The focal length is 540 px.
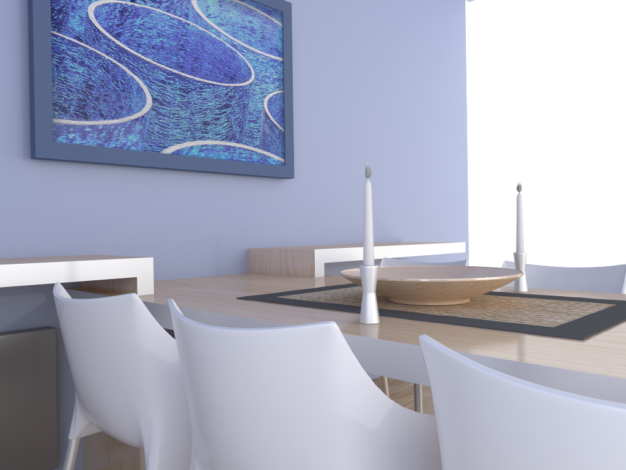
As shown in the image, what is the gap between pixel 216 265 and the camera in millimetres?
2536

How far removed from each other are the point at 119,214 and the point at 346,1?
75.5 inches

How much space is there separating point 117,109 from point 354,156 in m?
1.51

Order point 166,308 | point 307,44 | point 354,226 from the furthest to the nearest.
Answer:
point 354,226 > point 307,44 > point 166,308

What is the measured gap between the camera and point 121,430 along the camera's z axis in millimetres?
1247

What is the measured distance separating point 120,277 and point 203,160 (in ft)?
2.75

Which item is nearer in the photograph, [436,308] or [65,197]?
[436,308]

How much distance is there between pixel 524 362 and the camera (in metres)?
0.80

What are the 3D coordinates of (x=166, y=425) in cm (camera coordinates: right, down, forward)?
(-32, 42, 120)

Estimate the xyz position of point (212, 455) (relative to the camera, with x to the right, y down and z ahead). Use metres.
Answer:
(-0.17, 0.38, 0.94)

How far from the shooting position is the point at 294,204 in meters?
2.90

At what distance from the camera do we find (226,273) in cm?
258

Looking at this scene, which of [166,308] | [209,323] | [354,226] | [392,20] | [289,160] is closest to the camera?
[209,323]

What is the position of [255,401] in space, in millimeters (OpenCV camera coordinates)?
(-87, 250, 816)

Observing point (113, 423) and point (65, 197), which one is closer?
point (113, 423)

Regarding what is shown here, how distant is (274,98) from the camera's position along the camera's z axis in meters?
2.71

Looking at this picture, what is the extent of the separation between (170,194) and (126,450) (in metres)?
1.05

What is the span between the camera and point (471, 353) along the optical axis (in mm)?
867

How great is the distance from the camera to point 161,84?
226 cm

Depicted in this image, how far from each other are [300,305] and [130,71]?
131 centimetres

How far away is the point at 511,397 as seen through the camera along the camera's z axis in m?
0.52

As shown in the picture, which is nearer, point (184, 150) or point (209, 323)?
point (209, 323)

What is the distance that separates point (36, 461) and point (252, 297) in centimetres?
102
